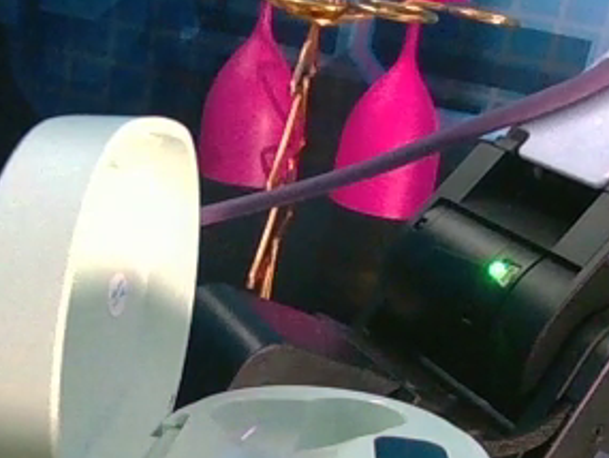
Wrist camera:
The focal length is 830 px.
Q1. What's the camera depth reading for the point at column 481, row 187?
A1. about 26.5 cm

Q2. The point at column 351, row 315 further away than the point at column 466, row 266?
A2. yes

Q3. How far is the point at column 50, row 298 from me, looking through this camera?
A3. about 6.7 cm

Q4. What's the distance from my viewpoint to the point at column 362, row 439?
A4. about 9.4 cm

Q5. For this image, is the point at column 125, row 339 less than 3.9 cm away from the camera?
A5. no

